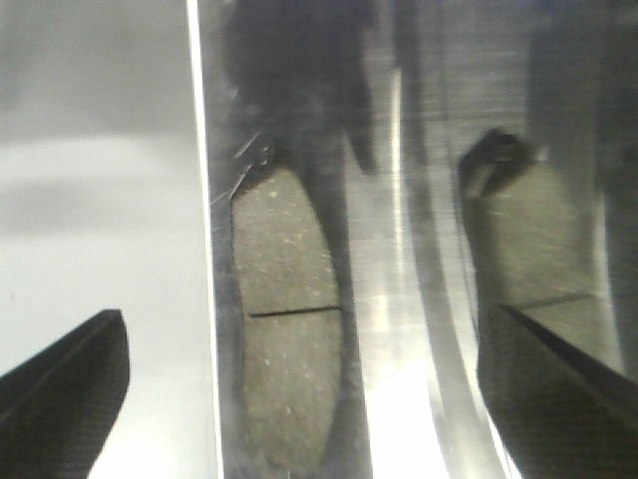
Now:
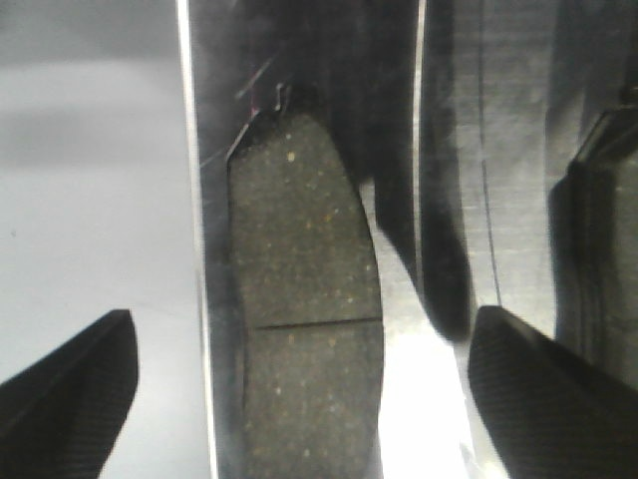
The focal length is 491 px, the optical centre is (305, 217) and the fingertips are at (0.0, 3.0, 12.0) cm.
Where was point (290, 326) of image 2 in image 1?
[275, 313]
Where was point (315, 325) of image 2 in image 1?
[293, 312]
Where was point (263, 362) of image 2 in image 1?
[256, 340]
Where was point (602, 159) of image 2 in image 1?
[485, 194]
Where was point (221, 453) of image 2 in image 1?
[224, 421]
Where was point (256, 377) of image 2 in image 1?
[251, 352]
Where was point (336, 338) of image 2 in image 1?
[307, 322]
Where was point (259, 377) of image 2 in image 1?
[253, 352]
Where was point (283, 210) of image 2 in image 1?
[269, 230]
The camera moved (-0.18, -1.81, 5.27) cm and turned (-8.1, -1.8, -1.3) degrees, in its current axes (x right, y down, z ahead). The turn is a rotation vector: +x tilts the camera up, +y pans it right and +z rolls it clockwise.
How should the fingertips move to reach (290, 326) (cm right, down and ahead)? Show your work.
Same point in image 1: (275, 313)
Lens distortion: small
Corrected for the turn = (275, 313) rotated by (8.1, 1.8, 1.3) degrees = (290, 242)
Shift in y = 242 − 326 = -84 px
Pixels from centre = 242 − 217 = 25 px
Depth = (focal length × move down − pixels from centre × move ahead) ÷ shift = (491 × (-1.81) − 25 × 5.27) ÷ (-84) = (-888.71 − 131.75) ÷ (-84) = -1020.46 ÷ (-84) = 12.1 cm
Right of the camera = (x − centre x) × depth ÷ focal length = (290 − 305) × 12.1 ÷ 491 = -0.4 cm
Down from the camera = (y − centre y) × depth ÷ focal length = (326 − 217) × 12.1 ÷ 491 = 2.7 cm
From the fingertips = (right, down, depth) − fingertips = (-0.4, 2.7, 12.1) − (0.0, 3.0, 12.0) = (-0.4, -0.3, 0.1) cm
Between the fingers? yes
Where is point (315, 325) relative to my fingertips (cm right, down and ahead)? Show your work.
Same point in image 1: (293, 312)
Lens distortion: small
Corrected for the turn = (293, 312) rotated by (8.1, 1.8, 1.3) degrees = (307, 241)
Shift in y = 241 − 325 = -84 px
Pixels from centre = 241 − 217 = 24 px
Depth = (focal length × move down − pixels from centre × move ahead) ÷ shift = (491 × (-1.81) − 24 × 5.27) ÷ (-84) = (-888.71 − 126.48) ÷ (-84) = -1015.19 ÷ (-84) = 12.1 cm
Right of the camera = (x − centre x) × depth ÷ focal length = (315 − 305) × 12.1 ÷ 491 = 0.2 cm
Down from the camera = (y − centre y) × depth ÷ focal length = (325 − 217) × 12.1 ÷ 491 = 2.7 cm
From the fingertips = (right, down, depth) − fingertips = (0.2, 2.7, 12.1) − (0.0, 3.0, 12.0) = (0.2, -0.3, 0.1) cm
Between the fingers? yes
